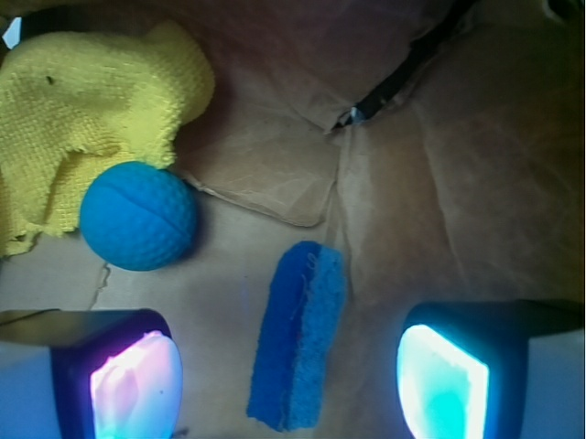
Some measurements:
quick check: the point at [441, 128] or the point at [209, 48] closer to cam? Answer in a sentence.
It's the point at [441, 128].
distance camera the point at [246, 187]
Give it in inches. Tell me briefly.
5.2 inches, roughly.
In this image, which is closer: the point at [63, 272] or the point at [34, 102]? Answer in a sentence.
The closer one is the point at [34, 102].
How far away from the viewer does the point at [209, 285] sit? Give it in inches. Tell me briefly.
Approximately 5.2 inches.
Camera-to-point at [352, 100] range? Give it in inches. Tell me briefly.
Estimated at 4.8 inches.
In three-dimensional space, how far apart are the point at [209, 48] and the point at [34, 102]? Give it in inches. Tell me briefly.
Somewhere around 3.0 inches.
